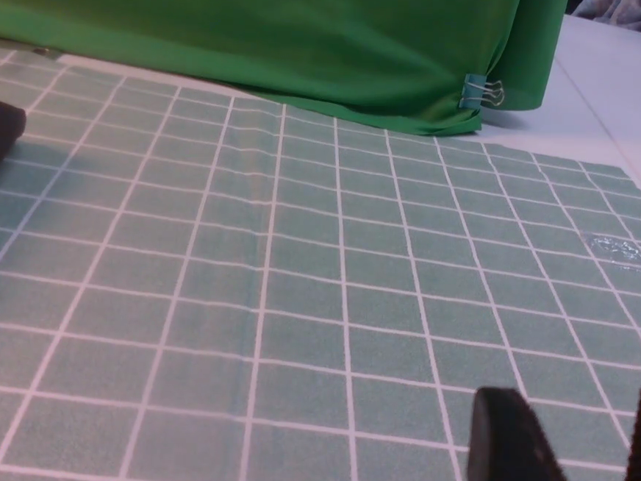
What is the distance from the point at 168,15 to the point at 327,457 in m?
0.45

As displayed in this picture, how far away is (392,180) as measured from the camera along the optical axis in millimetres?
531

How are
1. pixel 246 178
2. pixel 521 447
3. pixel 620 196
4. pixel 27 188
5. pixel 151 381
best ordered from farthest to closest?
1. pixel 620 196
2. pixel 246 178
3. pixel 27 188
4. pixel 151 381
5. pixel 521 447

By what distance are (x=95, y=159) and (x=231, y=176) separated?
3.74 inches

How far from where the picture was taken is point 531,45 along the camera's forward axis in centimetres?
63.1

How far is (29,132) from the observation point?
0.50m

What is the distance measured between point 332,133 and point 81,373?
1.101 feet

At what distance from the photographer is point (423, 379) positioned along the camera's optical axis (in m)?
0.35

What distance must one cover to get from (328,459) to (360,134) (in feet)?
1.17

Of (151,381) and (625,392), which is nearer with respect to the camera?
(151,381)

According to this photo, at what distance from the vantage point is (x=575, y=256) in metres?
0.48

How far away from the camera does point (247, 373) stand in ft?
1.09

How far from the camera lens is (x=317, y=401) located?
12.81 inches

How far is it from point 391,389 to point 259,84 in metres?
0.38

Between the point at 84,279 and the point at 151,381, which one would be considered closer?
the point at 151,381

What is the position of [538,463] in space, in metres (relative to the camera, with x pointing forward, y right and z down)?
(0.085, 0.028, 0.029)

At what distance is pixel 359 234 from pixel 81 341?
0.653ft

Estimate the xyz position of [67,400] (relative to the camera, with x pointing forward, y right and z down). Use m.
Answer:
(0.301, -0.113, 0.072)

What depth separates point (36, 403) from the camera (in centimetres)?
29.7

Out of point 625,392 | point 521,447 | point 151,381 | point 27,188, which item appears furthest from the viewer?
point 27,188

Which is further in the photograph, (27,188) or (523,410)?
(27,188)

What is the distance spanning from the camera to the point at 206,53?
621mm

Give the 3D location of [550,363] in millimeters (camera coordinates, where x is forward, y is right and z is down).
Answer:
(380, 133, 71)
